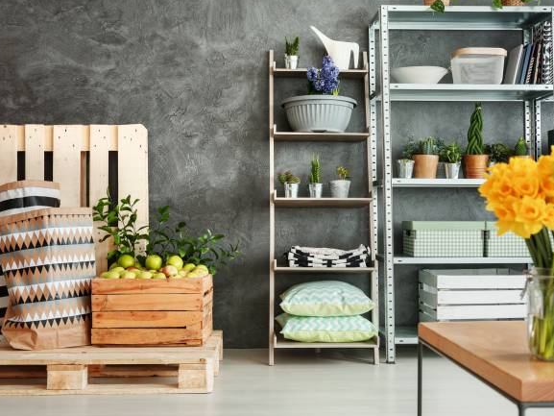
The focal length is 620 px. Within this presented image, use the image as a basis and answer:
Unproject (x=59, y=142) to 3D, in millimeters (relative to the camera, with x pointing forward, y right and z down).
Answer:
(3726, -1305, -391)

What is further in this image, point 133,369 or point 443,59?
point 443,59

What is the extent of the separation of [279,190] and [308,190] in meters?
0.19

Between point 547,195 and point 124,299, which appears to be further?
point 124,299

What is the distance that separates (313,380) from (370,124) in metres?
1.63

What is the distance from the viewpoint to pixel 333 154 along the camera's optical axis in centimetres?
405

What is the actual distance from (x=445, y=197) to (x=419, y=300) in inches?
27.3

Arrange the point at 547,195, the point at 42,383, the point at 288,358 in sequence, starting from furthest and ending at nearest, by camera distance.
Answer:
the point at 288,358 > the point at 42,383 > the point at 547,195

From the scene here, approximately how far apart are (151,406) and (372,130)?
7.16 ft

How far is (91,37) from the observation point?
157 inches

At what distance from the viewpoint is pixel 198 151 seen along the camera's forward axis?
157 inches

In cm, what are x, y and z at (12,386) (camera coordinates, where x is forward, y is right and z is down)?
(298, -126, 85)

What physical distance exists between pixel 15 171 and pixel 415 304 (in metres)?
2.62

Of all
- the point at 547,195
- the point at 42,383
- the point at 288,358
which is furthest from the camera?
the point at 288,358

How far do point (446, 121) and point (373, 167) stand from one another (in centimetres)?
61

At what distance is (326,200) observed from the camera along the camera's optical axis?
3615 millimetres

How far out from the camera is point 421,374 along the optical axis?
1.70 metres

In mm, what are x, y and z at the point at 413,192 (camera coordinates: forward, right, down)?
(4070, 896, -101)

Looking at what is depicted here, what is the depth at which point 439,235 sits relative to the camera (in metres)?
3.63

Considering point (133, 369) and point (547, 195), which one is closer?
point (547, 195)

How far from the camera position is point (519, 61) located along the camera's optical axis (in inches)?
145

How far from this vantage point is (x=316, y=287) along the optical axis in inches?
140

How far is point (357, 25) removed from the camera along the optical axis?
404cm
